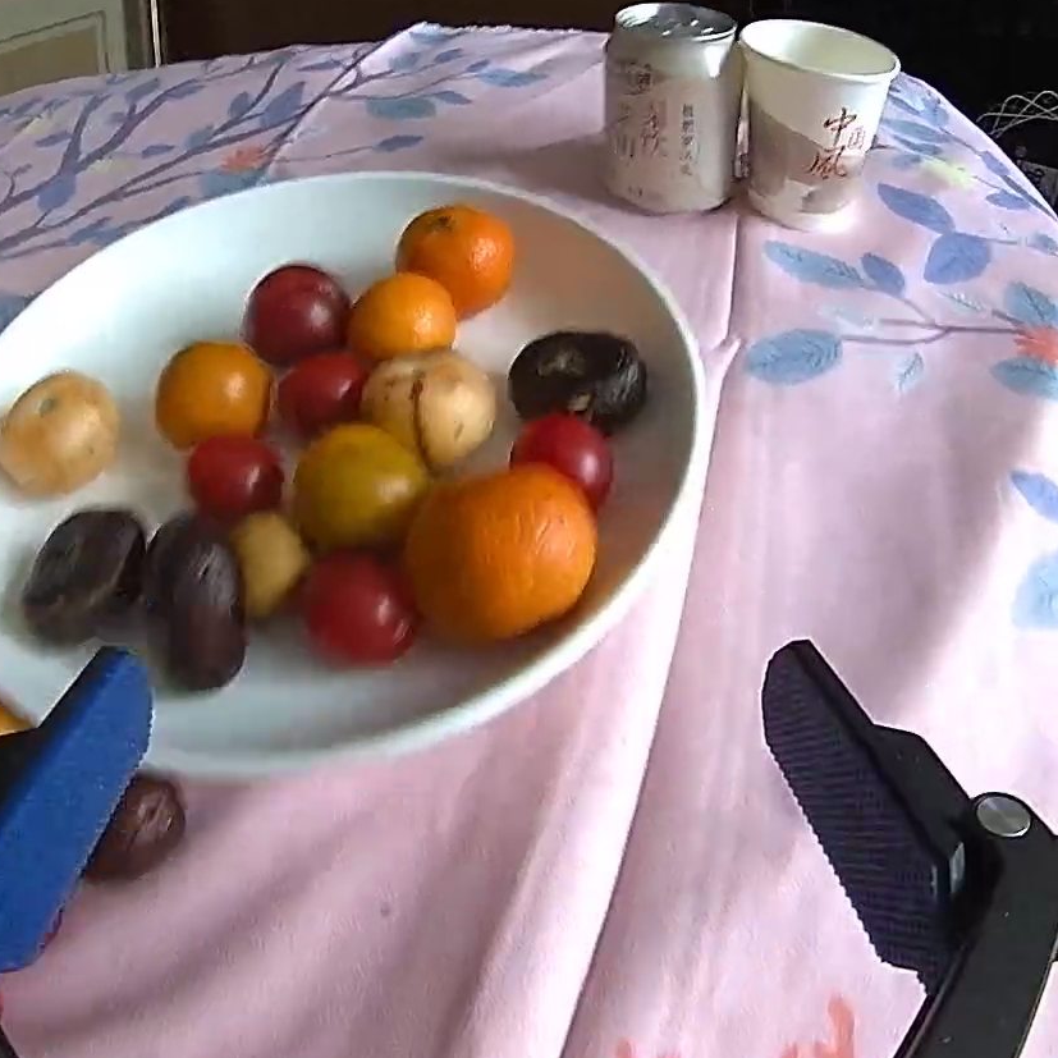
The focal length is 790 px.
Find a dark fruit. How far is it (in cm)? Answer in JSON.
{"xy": [578, 372], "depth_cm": 23.8}
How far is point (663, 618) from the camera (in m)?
0.209
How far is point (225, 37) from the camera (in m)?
1.074
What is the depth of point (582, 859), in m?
0.165
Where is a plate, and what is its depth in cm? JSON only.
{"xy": [173, 285], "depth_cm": 31.2}
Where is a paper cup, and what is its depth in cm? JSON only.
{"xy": [820, 83], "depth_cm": 27.4}
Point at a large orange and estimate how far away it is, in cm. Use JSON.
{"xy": [500, 552], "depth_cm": 17.5}
